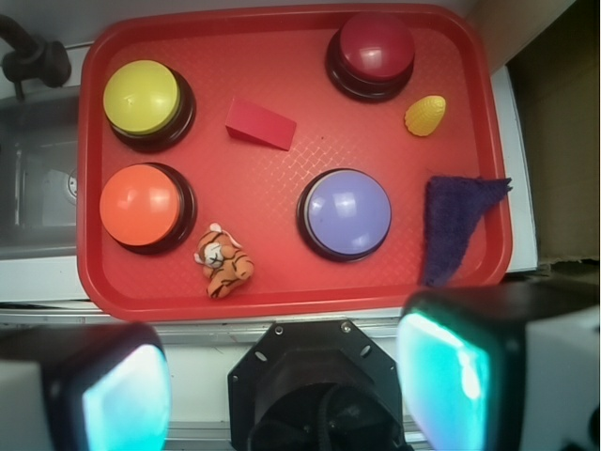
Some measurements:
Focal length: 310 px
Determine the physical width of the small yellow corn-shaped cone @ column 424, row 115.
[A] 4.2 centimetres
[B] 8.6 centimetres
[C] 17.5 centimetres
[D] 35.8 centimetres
A
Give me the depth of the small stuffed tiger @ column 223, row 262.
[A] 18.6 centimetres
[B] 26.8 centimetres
B
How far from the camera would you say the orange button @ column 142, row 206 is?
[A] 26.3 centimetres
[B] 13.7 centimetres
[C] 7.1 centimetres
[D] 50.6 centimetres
A
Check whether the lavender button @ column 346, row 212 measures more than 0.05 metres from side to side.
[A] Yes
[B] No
A
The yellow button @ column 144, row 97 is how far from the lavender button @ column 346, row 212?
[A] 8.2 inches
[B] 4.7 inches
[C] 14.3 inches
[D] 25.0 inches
A
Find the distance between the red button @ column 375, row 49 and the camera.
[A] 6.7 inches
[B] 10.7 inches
B
